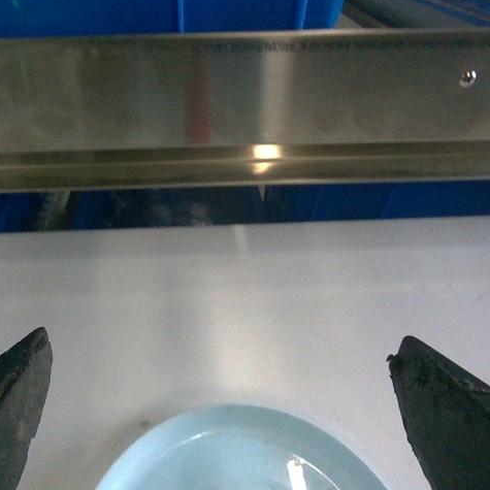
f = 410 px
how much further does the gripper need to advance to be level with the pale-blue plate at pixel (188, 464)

~0.069m

